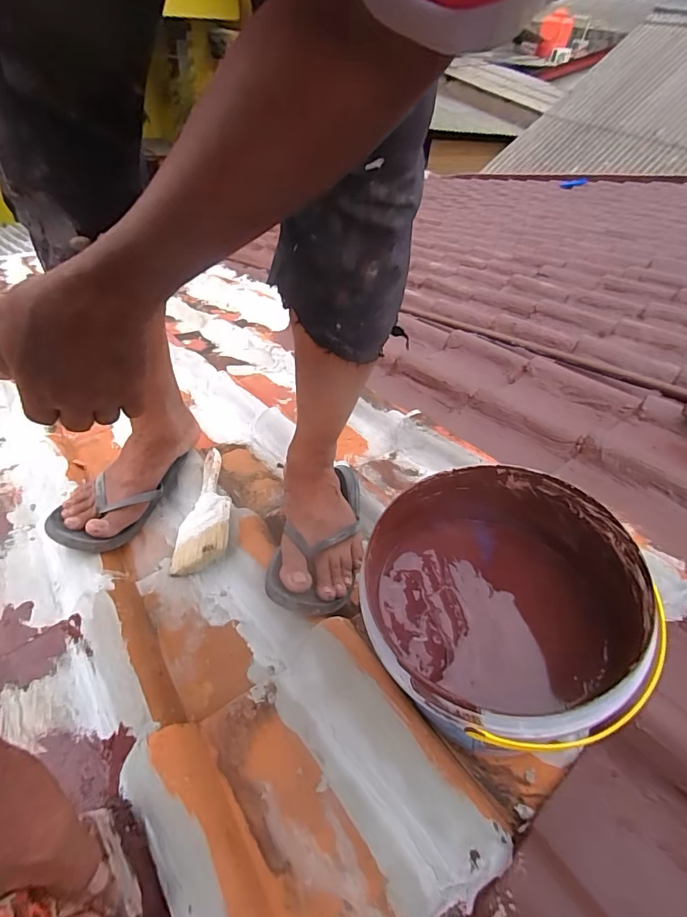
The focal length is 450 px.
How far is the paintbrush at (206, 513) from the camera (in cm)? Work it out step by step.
Edges: (216, 448), (184, 576)
Actual span parallel to the image plane: about 19.0 cm
Span in pixels = sqrt((216 - 184)^2 + (576 - 448)^2) = 132 px
Distance = focal length * actual span / span in pixels = 450 * 19.0 / 132 = 64.8 cm
